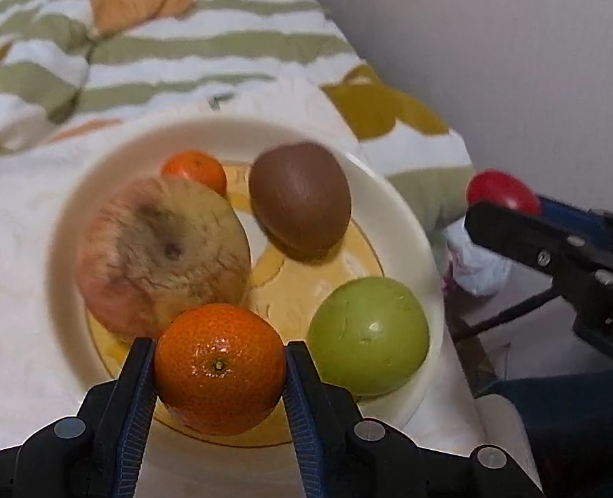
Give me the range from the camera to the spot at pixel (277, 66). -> About 63.3cm.
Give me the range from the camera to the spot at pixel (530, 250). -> About 13.4cm.
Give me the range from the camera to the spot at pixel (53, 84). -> About 44.0cm.
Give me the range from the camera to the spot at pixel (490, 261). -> About 68.7cm.
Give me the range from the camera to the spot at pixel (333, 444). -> About 7.6cm.
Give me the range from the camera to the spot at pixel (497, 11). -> About 59.5cm.
